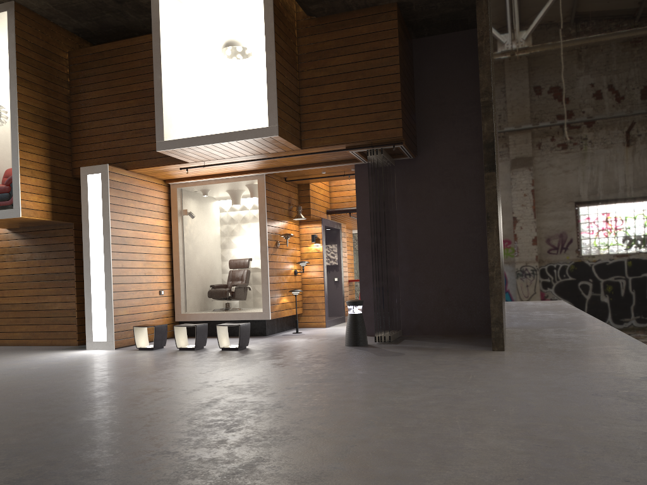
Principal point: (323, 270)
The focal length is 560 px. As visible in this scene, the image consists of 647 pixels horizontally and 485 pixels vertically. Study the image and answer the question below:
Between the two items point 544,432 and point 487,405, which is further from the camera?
point 487,405

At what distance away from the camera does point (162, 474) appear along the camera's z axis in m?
3.02

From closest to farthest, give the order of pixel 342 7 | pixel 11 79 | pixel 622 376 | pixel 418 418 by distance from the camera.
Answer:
pixel 418 418 → pixel 622 376 → pixel 342 7 → pixel 11 79

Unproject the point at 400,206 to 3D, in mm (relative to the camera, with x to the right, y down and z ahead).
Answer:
(1325, -1099, 9660)

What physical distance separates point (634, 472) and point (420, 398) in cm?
199

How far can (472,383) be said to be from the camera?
517cm

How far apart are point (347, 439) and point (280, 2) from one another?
688 centimetres

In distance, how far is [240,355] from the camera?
308 inches

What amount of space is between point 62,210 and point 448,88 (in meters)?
7.02

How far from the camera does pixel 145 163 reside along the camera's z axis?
31.6 feet

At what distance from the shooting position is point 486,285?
9207 millimetres

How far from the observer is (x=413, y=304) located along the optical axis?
9.59 metres

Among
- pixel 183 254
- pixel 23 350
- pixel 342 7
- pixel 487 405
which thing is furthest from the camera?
pixel 183 254

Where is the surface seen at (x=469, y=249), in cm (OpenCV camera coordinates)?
(243, -34, 929)

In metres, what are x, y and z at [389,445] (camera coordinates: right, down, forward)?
(0.40, 1.06, 3.38)

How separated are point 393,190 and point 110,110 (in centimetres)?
519

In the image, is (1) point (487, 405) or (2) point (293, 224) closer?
(1) point (487, 405)

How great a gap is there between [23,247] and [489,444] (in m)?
9.86

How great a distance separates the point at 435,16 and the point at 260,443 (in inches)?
300

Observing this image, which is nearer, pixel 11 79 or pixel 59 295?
pixel 11 79

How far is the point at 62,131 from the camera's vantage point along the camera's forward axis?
392 inches

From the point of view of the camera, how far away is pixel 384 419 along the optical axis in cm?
400

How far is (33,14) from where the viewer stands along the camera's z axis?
9440 mm
